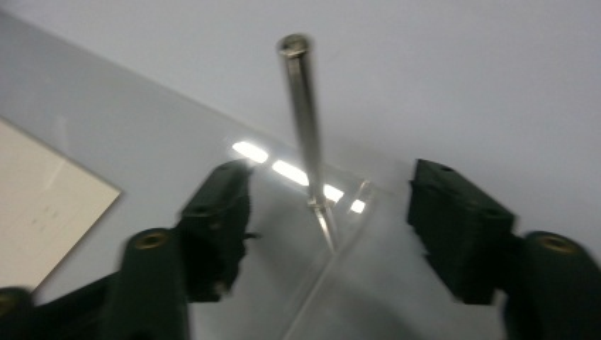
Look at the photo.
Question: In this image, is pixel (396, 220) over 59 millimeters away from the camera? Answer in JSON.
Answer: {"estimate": true}

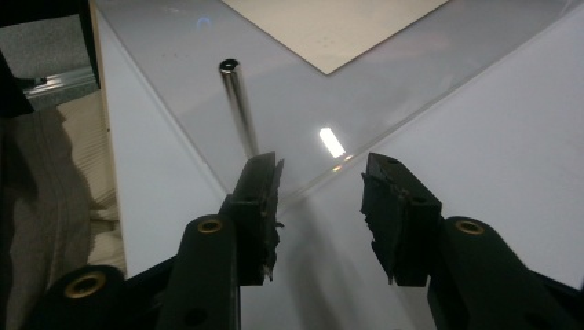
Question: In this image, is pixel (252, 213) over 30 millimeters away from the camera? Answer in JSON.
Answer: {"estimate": true}

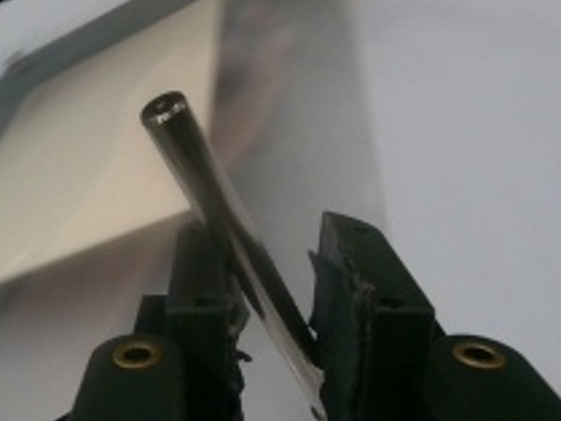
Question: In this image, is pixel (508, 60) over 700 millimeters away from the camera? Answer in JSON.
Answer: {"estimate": false}

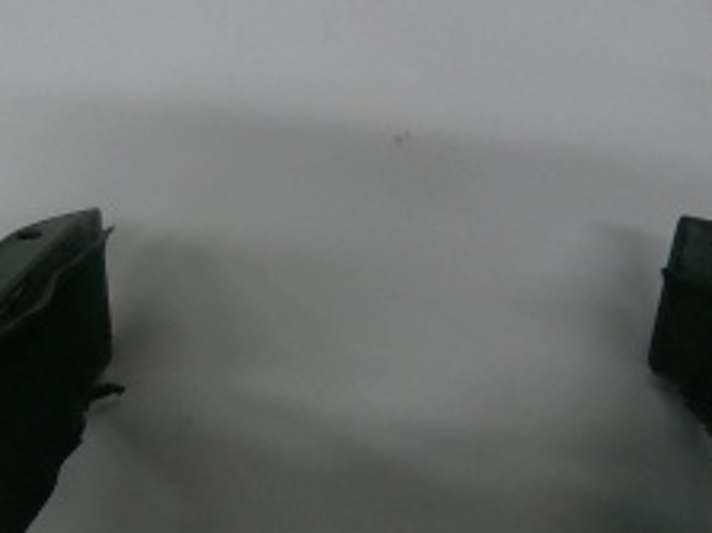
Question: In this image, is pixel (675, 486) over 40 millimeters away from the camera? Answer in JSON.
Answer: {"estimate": true}

